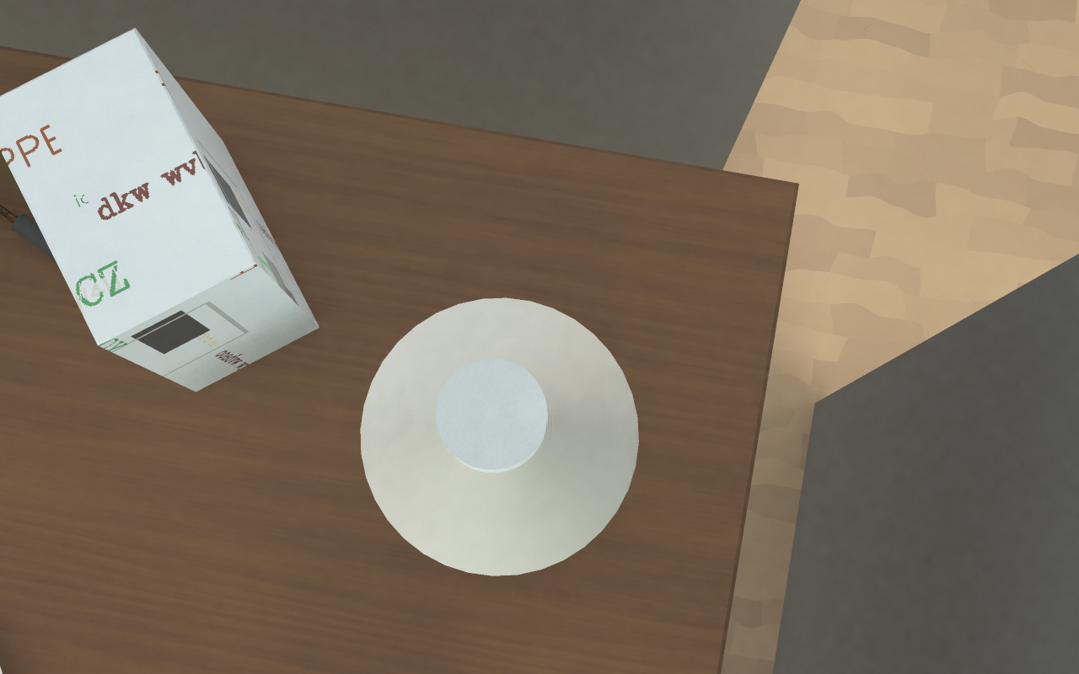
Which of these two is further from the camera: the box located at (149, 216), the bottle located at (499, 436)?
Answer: box
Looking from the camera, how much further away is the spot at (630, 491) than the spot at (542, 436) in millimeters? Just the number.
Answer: 308
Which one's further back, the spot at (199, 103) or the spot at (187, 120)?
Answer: spot at (199, 103)
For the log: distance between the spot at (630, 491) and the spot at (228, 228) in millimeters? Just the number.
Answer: 244
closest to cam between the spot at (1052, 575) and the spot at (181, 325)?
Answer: spot at (181, 325)
